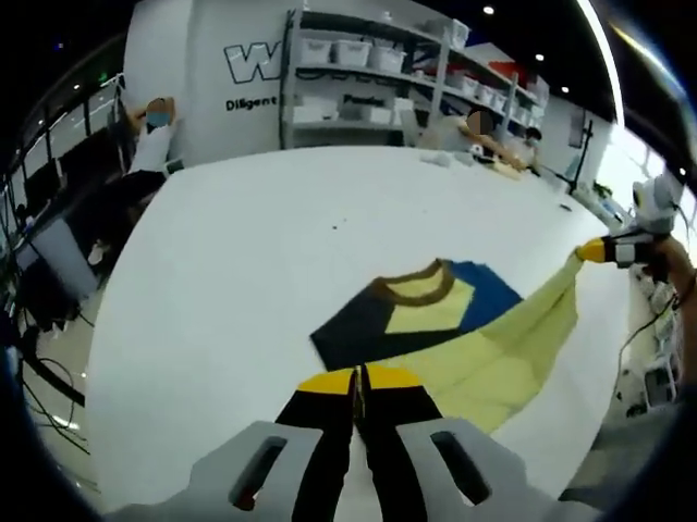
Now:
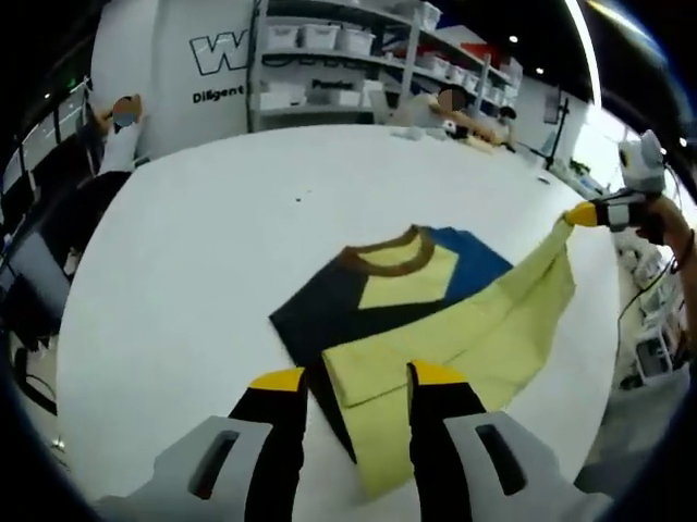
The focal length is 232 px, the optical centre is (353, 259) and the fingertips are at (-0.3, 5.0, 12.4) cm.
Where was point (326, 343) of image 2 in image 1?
[357, 361]
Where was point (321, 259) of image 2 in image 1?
[354, 287]
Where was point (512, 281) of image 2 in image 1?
[521, 312]
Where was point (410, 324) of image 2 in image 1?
[427, 349]
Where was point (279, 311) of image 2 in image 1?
[318, 331]
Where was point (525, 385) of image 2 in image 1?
[521, 408]
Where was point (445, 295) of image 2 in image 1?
[460, 324]
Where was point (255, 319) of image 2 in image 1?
[291, 337]
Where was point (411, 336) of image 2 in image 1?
[427, 359]
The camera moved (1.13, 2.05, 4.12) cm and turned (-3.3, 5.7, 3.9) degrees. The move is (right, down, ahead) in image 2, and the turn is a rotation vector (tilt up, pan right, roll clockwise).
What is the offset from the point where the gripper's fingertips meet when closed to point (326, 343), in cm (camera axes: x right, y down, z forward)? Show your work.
Same point in image 1: (357, 361)
Lens distortion: too large to triangulate
Depth by eye ≈ 19.3 cm
Right of the camera ≈ -2.4 cm
Down from the camera ≈ 7.3 cm
From the fingertips = (right, down, depth) - fingertips = (-2.4, 7.3, 19.3) - (-0.3, 5.0, 12.4) = (-2.1, 2.3, 6.9) cm
If I closed now, would that point be between the fingertips? no
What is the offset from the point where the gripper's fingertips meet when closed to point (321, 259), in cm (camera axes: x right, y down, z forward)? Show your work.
Same point in image 1: (354, 287)
Lens distortion: small
With the camera's turn undone = (354, 287) rotated by (3.3, -5.7, -3.9) degrees = (332, 274)
Disparity in y = 274 - 259 = 15 px
Pixels from centre = 274 - 259 = 15 px
Depth = (focal length * move down - pixels from centre * move ahead) / disparity = (232 * 2.05 - 15 * 4.12) / 15 = (475.6 - 61.8) / 15 = 413.8 / 15 = 27.6 cm
Right of the camera = (x - centre x) * depth / focal length = (321 - 353) * 27.6 / 232 = -3.8 cm
Down from the camera = (y - centre y) * depth / focal length = (259 - 259) * 27.6 / 232 = 0.0 cm
From the fingertips = (right, down, depth) - fingertips = (-3.8, 0.0, 27.6) - (-0.3, 5.0, 12.4) = (-3.5, -5.0, 15.2) cm
If I closed now, would that point be between the fingertips? no
